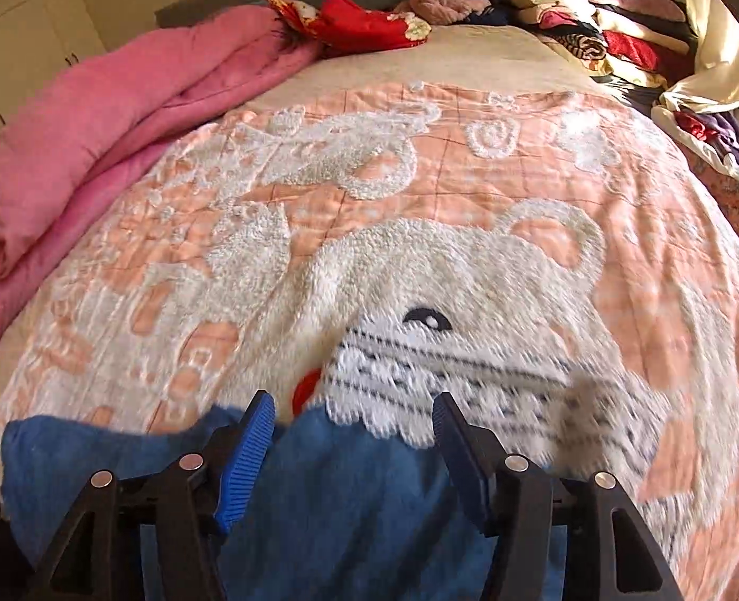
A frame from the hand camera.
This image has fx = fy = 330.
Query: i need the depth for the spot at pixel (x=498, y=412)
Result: 15.3cm
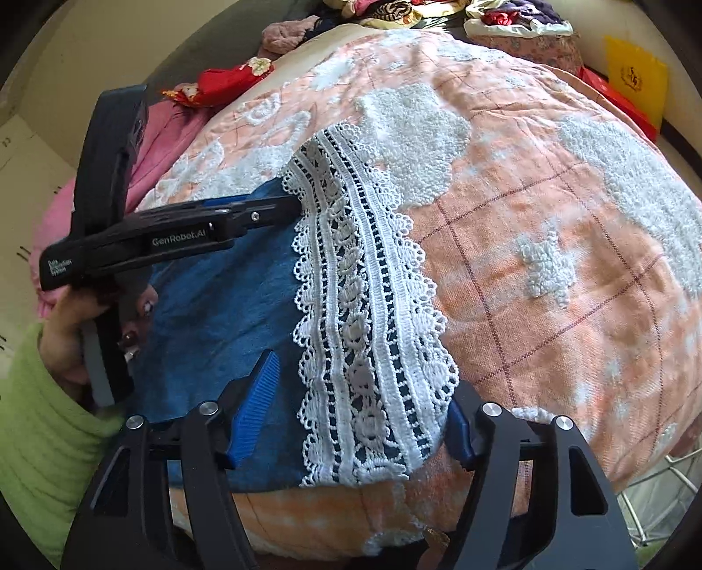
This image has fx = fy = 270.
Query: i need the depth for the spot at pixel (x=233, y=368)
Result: 14.3cm
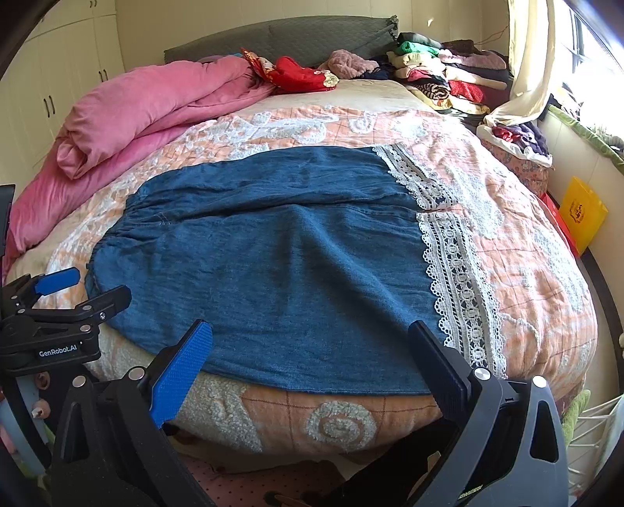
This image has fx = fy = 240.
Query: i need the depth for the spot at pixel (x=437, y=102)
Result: 117.9cm
